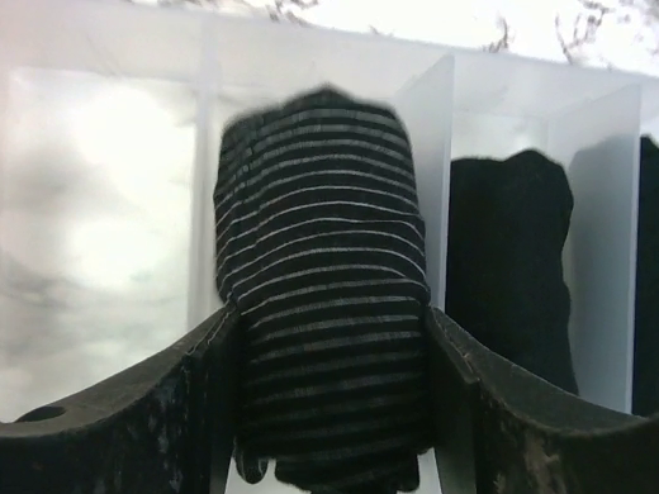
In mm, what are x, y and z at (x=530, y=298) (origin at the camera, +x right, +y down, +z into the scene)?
(68, 17, 164)

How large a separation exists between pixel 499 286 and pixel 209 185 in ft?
0.371

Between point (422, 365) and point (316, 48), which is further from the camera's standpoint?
point (316, 48)

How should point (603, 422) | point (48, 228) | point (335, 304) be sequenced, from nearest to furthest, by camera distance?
1. point (603, 422)
2. point (335, 304)
3. point (48, 228)

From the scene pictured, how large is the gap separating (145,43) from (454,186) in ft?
0.407

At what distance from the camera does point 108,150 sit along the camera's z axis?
18.6 centimetres

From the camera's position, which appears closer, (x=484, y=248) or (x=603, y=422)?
(x=603, y=422)

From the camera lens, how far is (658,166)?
0.176 metres

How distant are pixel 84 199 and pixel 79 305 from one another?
0.039m

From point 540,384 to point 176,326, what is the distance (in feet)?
0.465

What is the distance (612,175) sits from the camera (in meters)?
0.180

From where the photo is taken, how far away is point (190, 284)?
191 millimetres

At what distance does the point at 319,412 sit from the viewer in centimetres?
11.9

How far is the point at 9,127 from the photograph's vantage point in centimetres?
18.0

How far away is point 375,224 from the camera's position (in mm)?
136

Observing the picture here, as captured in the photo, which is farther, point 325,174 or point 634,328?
point 634,328

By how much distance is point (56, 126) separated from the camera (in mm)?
183

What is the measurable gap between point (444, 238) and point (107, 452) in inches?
5.10

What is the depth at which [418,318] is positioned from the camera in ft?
0.431

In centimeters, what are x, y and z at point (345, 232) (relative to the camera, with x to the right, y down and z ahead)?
(0.4, -0.4, 13.4)

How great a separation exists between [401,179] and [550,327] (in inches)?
2.90

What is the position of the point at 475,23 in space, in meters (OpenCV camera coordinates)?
(0.064, -0.098, 0.216)

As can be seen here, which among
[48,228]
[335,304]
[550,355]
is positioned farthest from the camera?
[48,228]
